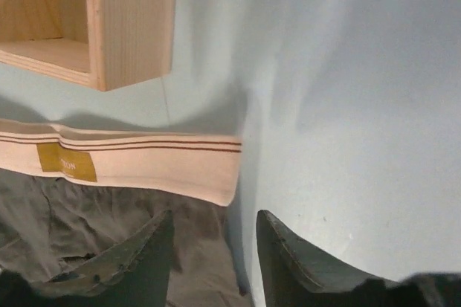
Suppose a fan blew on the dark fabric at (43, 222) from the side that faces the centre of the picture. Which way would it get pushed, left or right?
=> left
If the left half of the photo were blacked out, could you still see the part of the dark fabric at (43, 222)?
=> no
